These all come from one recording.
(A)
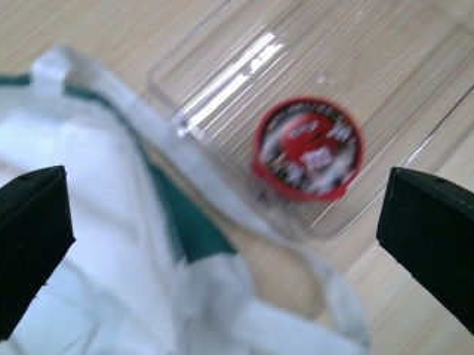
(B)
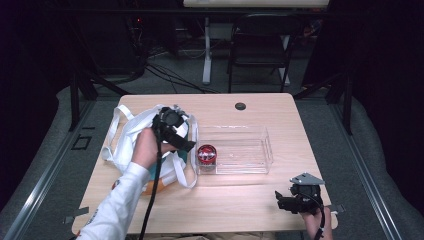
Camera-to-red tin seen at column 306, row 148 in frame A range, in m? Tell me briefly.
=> 0.222 m, roughly.
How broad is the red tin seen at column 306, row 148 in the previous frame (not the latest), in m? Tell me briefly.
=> Somewhere near 0.072 m.
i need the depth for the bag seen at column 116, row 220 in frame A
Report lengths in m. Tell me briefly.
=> Maybe 0.239 m.
